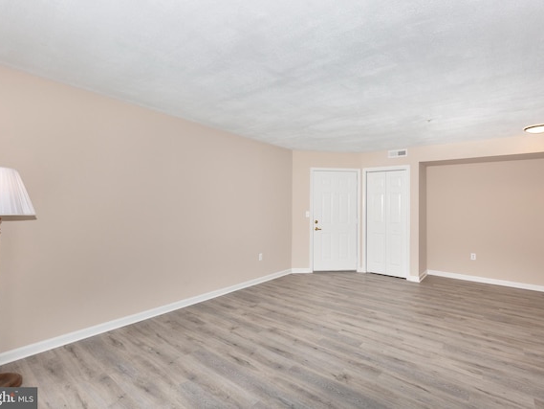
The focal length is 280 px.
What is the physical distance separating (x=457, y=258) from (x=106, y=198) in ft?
19.3

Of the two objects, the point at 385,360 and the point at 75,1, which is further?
the point at 385,360

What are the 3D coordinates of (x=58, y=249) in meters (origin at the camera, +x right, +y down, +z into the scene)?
(-2.01, 0.42, 2.64)

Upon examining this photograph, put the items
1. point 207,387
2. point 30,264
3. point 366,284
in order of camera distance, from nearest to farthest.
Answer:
point 207,387, point 30,264, point 366,284

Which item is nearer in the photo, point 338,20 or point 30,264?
point 338,20

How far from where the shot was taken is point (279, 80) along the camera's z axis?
2485mm

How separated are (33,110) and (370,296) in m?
4.51

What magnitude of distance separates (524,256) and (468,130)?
2.53 meters

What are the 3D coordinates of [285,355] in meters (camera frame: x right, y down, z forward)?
(0.12, 1.35, 2.47)

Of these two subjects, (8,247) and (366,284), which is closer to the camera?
(8,247)

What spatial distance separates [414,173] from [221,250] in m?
3.68

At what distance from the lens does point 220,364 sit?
2.34 metres

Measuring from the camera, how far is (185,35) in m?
1.85

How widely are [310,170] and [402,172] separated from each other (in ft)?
5.74

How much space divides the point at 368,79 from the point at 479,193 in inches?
158

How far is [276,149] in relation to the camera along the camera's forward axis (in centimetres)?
521

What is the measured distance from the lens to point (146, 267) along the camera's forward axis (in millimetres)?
3292

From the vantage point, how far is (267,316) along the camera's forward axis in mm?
3355

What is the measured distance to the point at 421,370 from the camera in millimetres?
2237

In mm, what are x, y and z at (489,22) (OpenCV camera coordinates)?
(1308, -1094, 1632)

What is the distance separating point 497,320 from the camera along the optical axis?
3.24m

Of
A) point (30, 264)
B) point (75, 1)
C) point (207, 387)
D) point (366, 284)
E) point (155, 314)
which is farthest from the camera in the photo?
point (366, 284)

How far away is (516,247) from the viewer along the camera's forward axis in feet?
15.2
